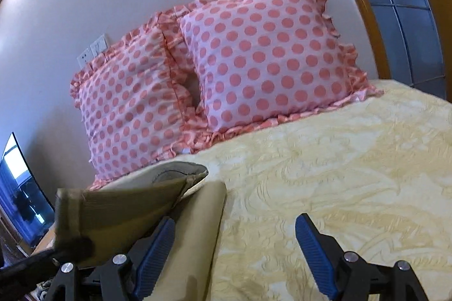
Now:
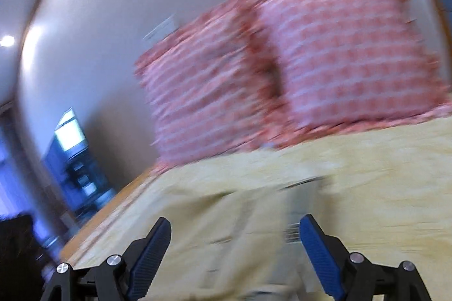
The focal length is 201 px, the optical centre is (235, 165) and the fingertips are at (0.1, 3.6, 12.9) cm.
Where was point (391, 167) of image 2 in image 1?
[296, 152]
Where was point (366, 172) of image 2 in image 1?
[270, 160]
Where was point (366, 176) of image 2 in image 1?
[270, 163]
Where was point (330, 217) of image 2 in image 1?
[230, 203]
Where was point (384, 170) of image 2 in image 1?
[289, 155]
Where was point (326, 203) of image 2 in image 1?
[229, 191]
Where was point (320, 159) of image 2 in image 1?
[230, 155]
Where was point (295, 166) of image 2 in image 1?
[208, 164]
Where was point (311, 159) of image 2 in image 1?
[222, 157]
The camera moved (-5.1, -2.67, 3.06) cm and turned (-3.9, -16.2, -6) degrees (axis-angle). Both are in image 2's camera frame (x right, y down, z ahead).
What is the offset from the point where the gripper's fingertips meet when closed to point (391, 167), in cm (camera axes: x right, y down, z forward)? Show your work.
In image 1: (296, 152)
Lens distortion: too large to triangulate
Estimated depth ≈ 21.9 cm
Right of the camera ≈ 22.0 cm
Down from the camera ≈ 0.3 cm
Offset = (right, down, depth) − fingertips = (22.0, 0.3, 21.9) − (0.1, 3.6, 12.9) = (21.9, -3.3, 9.0) cm
Between the fingers? no
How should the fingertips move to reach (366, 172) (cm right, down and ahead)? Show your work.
In image 1: (270, 160)
Lens distortion: too large to triangulate
Estimated depth ≈ 23.9 cm
Right of the camera ≈ 18.6 cm
Down from the camera ≈ 1.0 cm
Offset = (right, down, depth) − fingertips = (18.6, 1.0, 23.9) − (0.1, 3.6, 12.9) = (18.5, -2.6, 11.0) cm
Between the fingers? no
